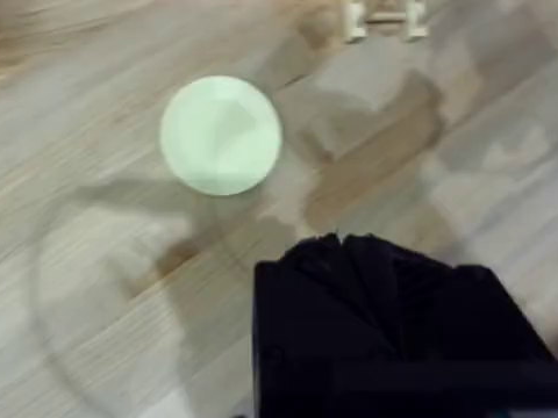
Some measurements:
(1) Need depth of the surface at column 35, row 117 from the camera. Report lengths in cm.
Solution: 36.8 cm
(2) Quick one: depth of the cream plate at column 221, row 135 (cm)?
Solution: 40.6 cm
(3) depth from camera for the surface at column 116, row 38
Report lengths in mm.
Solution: 391 mm
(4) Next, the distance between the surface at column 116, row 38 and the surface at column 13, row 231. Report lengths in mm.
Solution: 201 mm
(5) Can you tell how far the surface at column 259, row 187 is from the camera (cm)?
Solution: 41.7 cm
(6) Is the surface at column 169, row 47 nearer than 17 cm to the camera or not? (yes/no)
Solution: No
